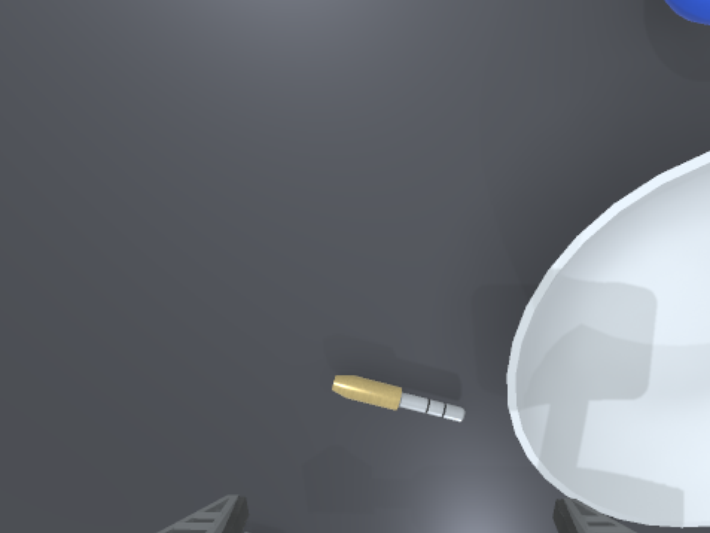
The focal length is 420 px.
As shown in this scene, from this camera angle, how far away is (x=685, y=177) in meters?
0.114

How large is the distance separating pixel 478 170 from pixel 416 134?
0.025 meters

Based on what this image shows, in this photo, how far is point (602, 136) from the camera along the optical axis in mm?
138

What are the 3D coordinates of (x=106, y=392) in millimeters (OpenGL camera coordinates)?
(-116, -60, -207)

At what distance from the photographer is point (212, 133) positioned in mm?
159

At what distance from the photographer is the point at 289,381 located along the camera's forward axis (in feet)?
0.624

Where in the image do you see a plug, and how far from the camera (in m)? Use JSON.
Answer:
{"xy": [392, 396], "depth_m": 0.174}

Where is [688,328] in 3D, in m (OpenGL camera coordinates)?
(0.133, -0.024, -0.150)

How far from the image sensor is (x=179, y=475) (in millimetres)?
220

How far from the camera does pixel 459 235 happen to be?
157mm

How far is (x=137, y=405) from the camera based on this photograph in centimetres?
20.7

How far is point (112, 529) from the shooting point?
24.1 cm

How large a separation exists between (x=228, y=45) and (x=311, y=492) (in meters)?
0.201

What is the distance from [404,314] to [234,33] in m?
0.114
